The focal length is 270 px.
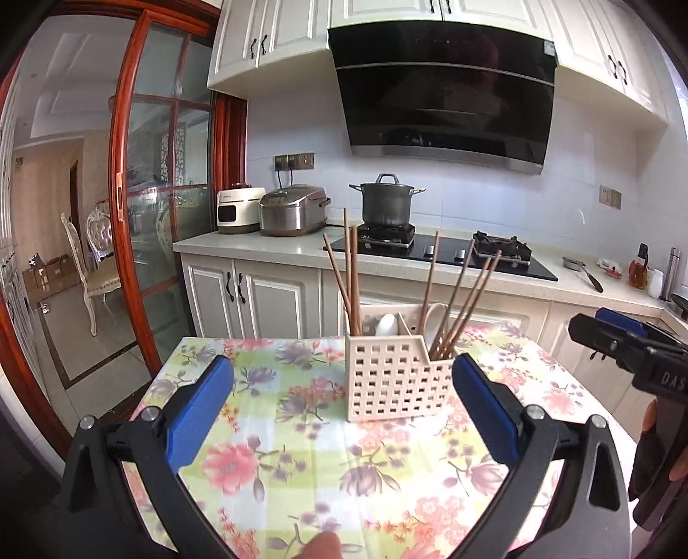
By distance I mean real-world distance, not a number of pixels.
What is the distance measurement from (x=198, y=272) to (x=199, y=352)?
0.747 metres

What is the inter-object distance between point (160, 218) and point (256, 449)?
1321 mm

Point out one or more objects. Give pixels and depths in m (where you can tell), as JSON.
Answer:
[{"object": "grey lidded pot", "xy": [385, 204], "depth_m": 0.922}, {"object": "white ceramic spoon", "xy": [387, 323], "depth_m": 0.346}, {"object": "steel rice cooker", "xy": [295, 211], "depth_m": 1.072}, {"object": "black gas hob", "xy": [443, 252]}]

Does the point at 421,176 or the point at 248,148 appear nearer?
the point at 421,176

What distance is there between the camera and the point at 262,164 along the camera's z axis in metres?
1.434

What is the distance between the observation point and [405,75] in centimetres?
78.3

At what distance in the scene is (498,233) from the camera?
1.119 m

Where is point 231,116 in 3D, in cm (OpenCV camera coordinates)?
(-70.7, -105.4, 133.0)

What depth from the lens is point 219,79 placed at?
95.7 centimetres

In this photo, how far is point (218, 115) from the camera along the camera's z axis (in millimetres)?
1248

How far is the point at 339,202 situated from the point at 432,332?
3.666 feet

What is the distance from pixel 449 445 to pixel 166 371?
0.494 meters

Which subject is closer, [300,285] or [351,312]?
[351,312]

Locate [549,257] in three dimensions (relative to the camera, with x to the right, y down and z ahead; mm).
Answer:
(919, -115, 912)

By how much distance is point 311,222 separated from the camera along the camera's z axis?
1.158 meters

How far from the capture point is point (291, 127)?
1297mm

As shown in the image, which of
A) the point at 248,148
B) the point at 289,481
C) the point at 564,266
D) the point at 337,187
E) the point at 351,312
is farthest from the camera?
the point at 248,148

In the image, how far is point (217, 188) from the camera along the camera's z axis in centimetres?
142.2
